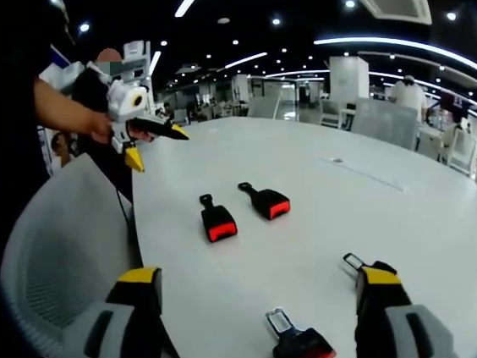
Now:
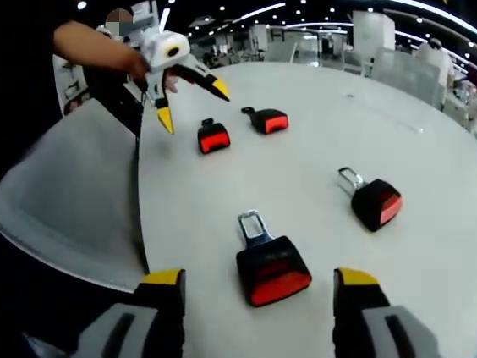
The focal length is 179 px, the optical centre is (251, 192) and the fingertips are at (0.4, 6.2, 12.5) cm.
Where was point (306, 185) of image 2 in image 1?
[316, 274]
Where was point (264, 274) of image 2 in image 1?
out of view
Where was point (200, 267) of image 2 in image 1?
out of view
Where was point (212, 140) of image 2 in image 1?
[220, 230]
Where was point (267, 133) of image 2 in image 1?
[271, 218]
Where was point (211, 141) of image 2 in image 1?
[219, 230]
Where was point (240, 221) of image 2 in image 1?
[268, 318]
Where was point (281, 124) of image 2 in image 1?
[284, 209]
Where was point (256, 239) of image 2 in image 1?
[286, 332]
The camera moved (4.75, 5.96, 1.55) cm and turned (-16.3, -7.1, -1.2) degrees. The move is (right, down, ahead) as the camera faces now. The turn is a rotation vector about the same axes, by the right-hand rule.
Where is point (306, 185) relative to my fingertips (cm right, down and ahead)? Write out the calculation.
Same point in image 1: (316, 274)
Lens distortion: too large to triangulate
Depth by eye ≈ 21.0 cm
Right of the camera ≈ 6.7 cm
Down from the camera ≈ -0.8 cm
Offset = (right, down, depth) - fingertips = (6.7, -0.8, 21.0) - (0.4, 6.2, 12.5) = (6.3, -7.0, 8.5) cm
Is that point where the fingertips would close? no
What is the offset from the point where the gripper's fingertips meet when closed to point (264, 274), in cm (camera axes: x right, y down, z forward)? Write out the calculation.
Same point in image 1: out of view, so can't triangulate
Depth by eye ≈ 11.6 cm
Right of the camera ≈ 0.9 cm
Down from the camera ≈ 5.7 cm
Offset = (right, down, depth) - fingertips = (0.9, 5.7, 11.6) - (0.4, 6.2, 12.5) = (0.5, -0.5, -0.9) cm
Is that point where the fingertips would close? yes
